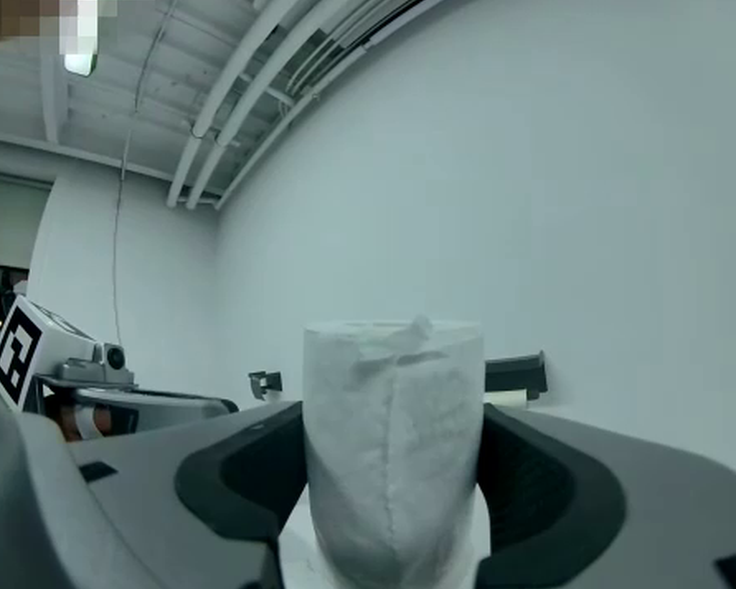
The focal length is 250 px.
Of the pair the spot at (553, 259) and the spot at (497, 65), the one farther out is the spot at (497, 65).
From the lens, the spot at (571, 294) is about 46.3 cm away.
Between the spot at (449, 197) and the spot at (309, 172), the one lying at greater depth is the spot at (309, 172).
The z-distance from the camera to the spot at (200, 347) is 202.5 cm.
